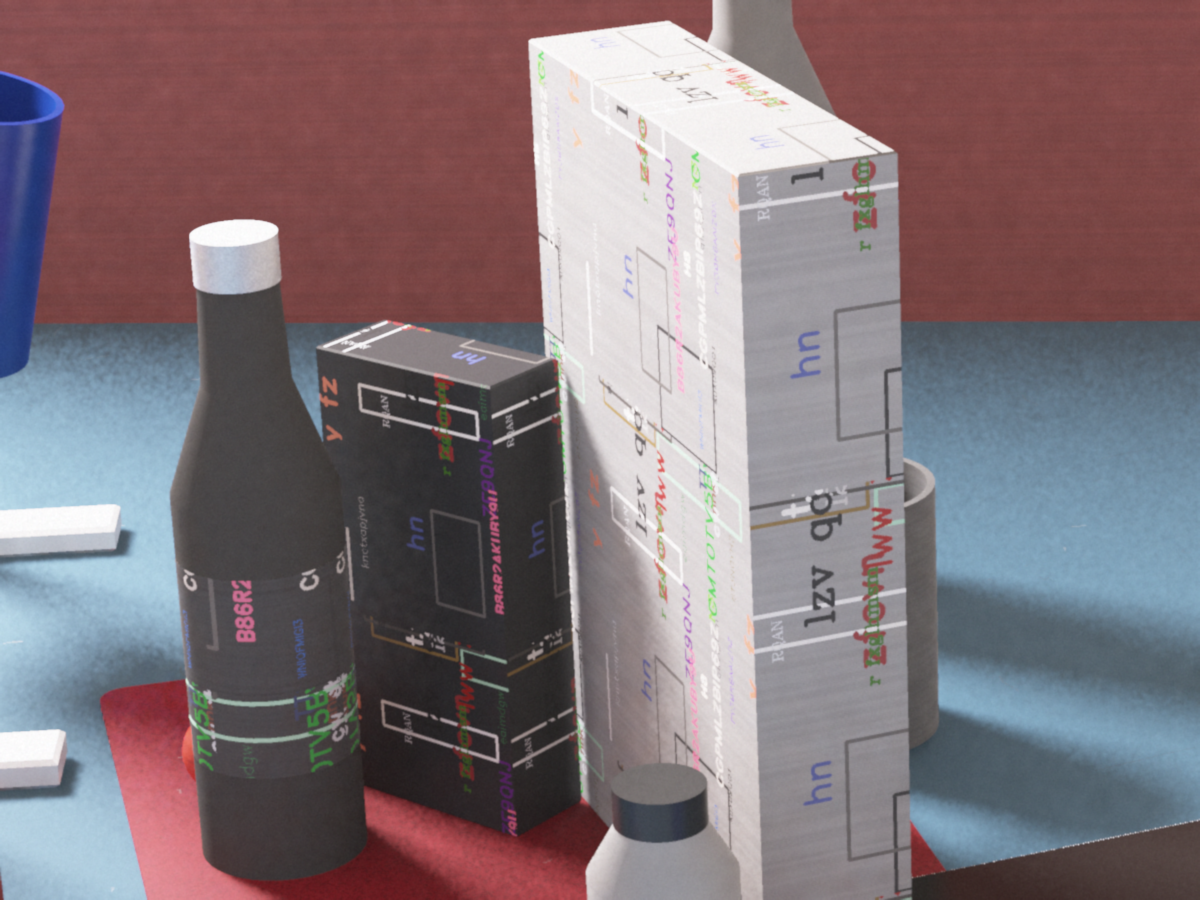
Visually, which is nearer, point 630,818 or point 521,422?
point 630,818

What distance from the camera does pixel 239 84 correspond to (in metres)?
1.876

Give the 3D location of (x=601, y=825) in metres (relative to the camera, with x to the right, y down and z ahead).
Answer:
(0.001, 0.136, 1.339)

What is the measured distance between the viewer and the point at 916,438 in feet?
5.614

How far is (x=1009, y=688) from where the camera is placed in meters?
1.441

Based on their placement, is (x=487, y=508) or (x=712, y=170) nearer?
(x=712, y=170)

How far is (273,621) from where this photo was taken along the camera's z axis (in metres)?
1.275

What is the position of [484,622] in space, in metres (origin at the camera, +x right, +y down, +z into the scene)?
(-0.041, 0.061, 1.309)

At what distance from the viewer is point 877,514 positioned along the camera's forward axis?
115.8 centimetres

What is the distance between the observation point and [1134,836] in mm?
1292

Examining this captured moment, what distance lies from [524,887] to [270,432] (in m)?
0.184

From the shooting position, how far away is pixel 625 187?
1204 mm

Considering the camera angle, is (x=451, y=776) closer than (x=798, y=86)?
Yes

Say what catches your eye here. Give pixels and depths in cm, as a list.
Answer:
- bottle (263,586): 127.0 cm

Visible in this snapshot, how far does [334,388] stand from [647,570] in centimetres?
15.0

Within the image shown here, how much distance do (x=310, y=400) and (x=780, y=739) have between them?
2.198 ft

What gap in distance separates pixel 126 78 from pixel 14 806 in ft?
1.957

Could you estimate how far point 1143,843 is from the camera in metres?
1.287
